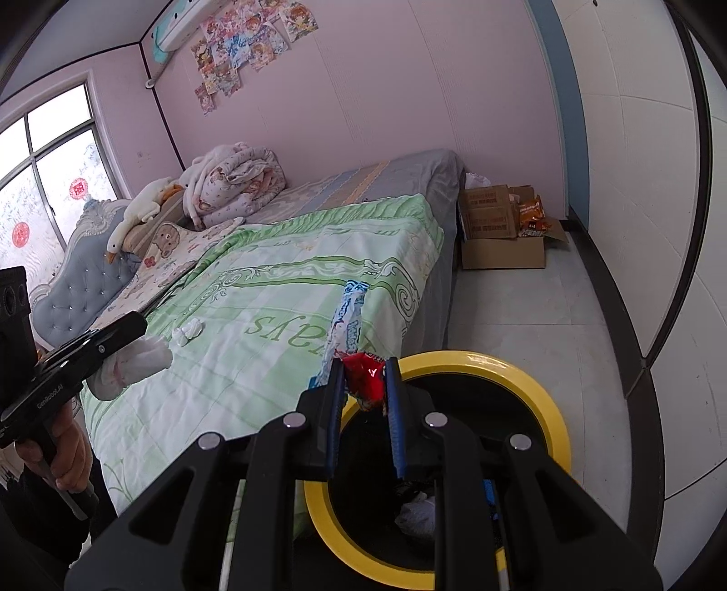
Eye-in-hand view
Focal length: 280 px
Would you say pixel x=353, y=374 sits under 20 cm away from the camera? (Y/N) Y
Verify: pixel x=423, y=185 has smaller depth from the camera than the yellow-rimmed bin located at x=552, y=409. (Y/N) N
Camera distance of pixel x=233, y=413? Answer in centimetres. 33
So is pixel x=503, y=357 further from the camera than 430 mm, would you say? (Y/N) Y
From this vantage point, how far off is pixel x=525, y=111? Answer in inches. 41
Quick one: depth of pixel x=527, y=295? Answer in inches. 42
